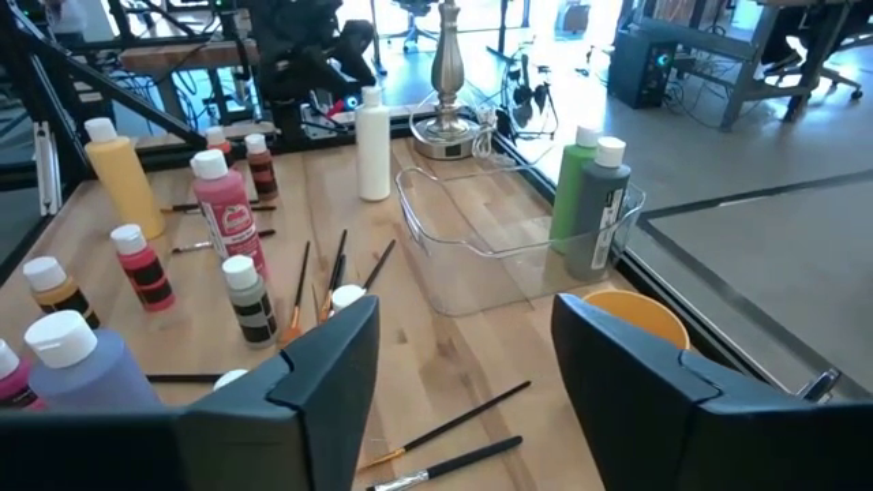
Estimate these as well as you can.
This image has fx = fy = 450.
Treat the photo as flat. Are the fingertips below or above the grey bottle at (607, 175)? Below
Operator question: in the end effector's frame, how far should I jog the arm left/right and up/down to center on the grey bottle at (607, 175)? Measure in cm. 16.5 centimeters to the right / 3.7 centimeters down
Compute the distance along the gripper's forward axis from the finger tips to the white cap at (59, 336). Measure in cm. 11.7 centimeters
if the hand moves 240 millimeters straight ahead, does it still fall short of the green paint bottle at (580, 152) Yes
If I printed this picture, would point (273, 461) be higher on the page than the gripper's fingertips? No
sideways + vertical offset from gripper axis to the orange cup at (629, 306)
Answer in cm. 14.5 centimeters to the right / 11.5 centimeters down
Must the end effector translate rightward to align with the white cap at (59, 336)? No
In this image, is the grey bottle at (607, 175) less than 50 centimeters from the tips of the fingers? Yes
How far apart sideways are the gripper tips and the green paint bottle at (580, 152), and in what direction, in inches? 5.9 inches to the right
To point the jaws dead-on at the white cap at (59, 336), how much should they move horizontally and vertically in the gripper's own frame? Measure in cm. 22.2 centimeters to the left / 8.0 centimeters down
